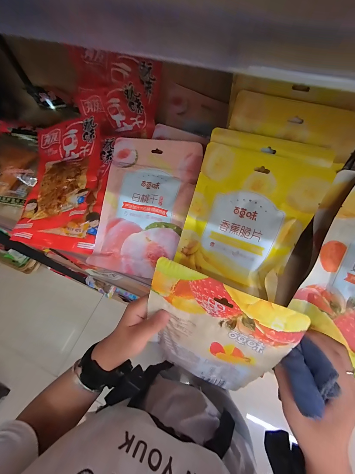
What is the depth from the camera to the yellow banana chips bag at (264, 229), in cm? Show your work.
Edges: (272, 154), (233, 287)
Physical span across the view ≈ 21.6 cm
Span in pixels = √((272 - 233)² + (287 - 154)²) = 139 px
Focal length ≈ 200 px
Depth = focal length · physical span / span in pixels = 200 · 21.6 / 139 = 31.1 cm
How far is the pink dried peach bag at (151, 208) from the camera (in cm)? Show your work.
Edges: (162, 139), (129, 275)
Physical span across the view ≈ 24.6 cm
Span in pixels = √((162 - 129)² + (275 - 139)²) = 140 px
Depth = focal length · physical span / span in pixels = 200 · 24.6 / 140 = 35.1 cm
